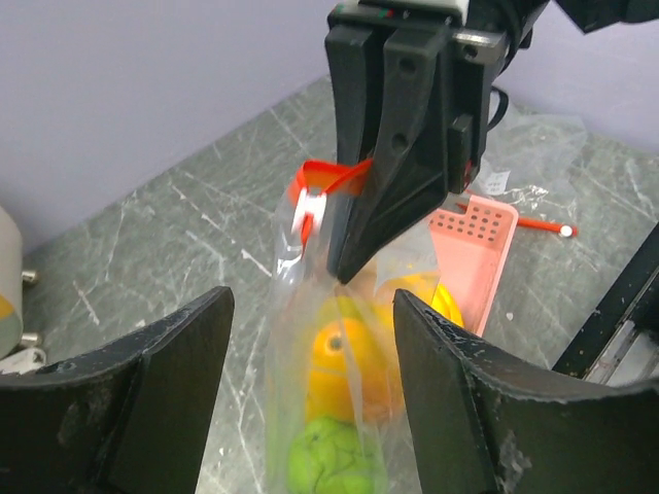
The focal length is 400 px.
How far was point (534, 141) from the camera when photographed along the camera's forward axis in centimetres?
72.1

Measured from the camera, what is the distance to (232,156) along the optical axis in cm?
77.6

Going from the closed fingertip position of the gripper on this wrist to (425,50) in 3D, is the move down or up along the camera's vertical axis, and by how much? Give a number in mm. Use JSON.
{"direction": "up", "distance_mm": 95}

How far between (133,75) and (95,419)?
707 millimetres

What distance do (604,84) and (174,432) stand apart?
0.87 meters

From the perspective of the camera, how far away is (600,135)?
71.7cm

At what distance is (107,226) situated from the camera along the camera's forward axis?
0.69 m

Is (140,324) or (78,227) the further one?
(78,227)

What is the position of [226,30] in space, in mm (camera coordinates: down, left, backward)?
(-387, 181, -704)

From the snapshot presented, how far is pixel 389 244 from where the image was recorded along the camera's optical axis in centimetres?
25.0

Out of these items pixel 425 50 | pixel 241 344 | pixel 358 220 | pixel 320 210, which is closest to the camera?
pixel 425 50

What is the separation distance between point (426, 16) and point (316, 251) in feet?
0.36

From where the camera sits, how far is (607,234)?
58.3cm

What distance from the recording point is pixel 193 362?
0.10 metres

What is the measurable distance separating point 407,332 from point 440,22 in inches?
4.97

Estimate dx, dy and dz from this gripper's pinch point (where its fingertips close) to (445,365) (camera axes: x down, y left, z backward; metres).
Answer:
(0.007, -0.025, 0.059)

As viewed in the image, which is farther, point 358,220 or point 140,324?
point 140,324

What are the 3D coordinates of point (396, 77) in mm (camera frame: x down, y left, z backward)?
(-71, -28, -166)

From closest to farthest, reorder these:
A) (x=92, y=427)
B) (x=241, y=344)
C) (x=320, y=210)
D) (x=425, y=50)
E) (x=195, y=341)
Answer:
(x=92, y=427), (x=195, y=341), (x=425, y=50), (x=320, y=210), (x=241, y=344)

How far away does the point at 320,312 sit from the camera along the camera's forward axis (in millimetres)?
216

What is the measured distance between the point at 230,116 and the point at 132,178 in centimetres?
22.6

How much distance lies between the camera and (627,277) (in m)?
0.54

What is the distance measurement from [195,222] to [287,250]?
1.771 feet

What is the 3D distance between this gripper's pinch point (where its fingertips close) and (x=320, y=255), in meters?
0.06

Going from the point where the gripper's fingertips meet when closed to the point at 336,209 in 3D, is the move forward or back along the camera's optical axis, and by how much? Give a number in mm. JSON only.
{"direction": "forward", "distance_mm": 51}

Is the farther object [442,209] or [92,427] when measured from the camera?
[442,209]

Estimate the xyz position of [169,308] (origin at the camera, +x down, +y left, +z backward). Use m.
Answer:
(0.084, 0.229, -0.577)
